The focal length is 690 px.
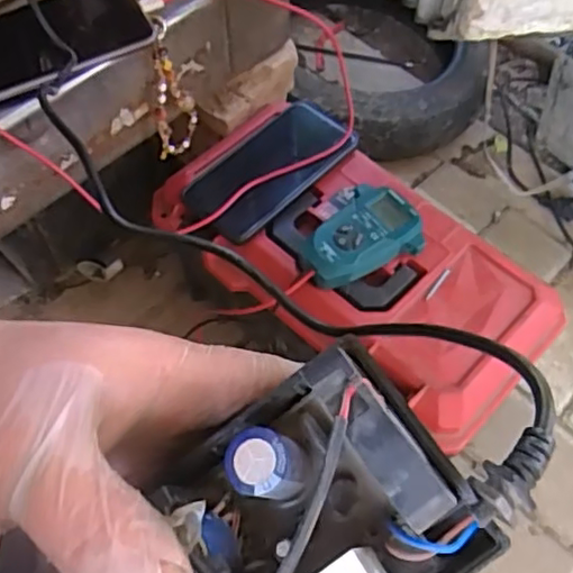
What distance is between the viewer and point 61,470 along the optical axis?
173 millimetres

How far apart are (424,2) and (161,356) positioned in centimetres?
43.0

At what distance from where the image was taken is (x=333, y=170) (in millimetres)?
639

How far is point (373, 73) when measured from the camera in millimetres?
980

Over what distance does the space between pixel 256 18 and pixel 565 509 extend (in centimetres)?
56.3

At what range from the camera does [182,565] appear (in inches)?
6.80

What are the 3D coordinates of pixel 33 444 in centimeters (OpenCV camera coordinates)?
(-6.3, 3.9, 17.5)

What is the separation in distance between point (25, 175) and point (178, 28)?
172mm

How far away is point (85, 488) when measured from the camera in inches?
6.77

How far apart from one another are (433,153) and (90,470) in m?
0.79

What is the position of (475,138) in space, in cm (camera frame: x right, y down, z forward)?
(25.2, -19.5, 90.9)

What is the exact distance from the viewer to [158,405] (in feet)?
0.67

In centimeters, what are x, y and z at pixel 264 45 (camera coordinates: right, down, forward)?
(-2.0, -23.9, 69.0)

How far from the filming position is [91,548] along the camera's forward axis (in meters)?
0.17

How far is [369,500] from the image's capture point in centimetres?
20.2

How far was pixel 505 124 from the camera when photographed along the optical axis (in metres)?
0.98
